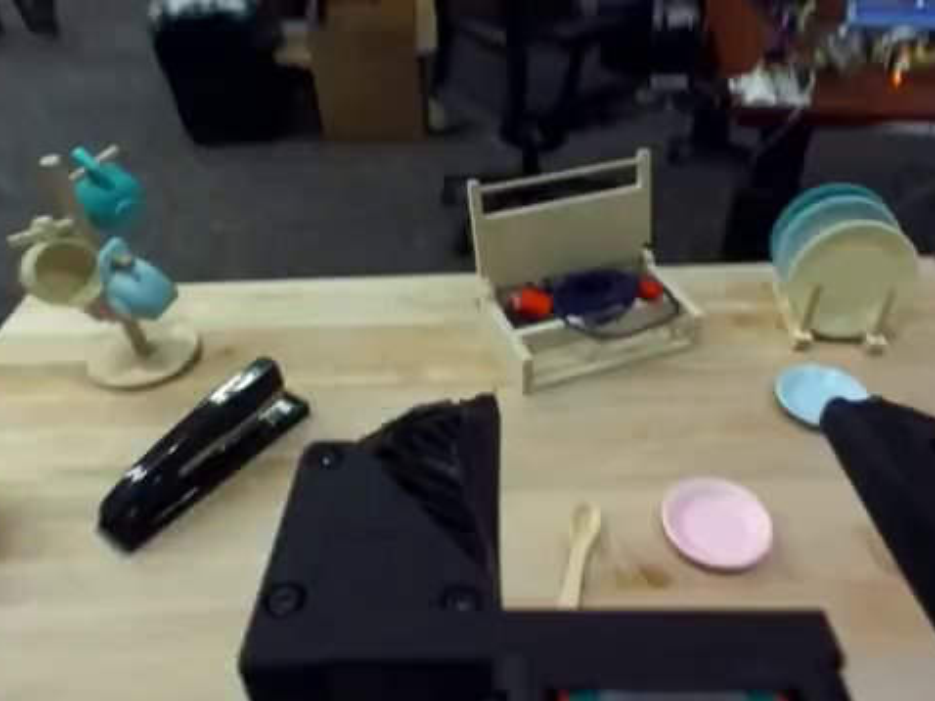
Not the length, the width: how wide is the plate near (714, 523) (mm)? 80mm
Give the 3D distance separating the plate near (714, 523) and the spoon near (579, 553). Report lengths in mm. 104mm
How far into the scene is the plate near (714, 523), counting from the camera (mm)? 527mm
